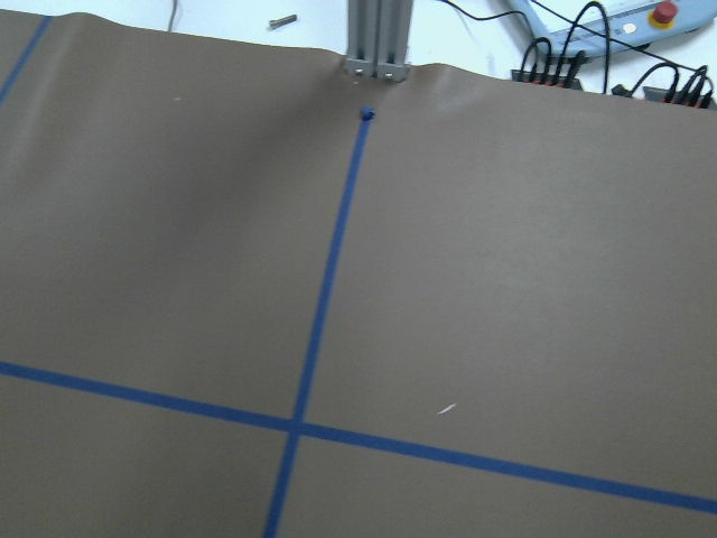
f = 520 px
what depth is the point at (407, 258) at
Answer in a sentence.
The camera is 48.6 centimeters from the point at (407, 258).
How far apart are the point at (292, 99) and the point at (86, 67) in real space, point to point? Answer in a sentence.
It comes to 23.8 centimeters.
Which of the point at (47, 417) and the point at (86, 67) is at the greater distance from the camera? Answer in a sentence.
The point at (86, 67) is farther.
Next, the distance between the point at (624, 342) and the point at (407, 258). Tell me briefly.
Close to 20.4 centimeters.
Can you see whether the point at (691, 333) or the point at (292, 99) is farther from the camera? Answer in a sentence.
The point at (292, 99), it's more distant.
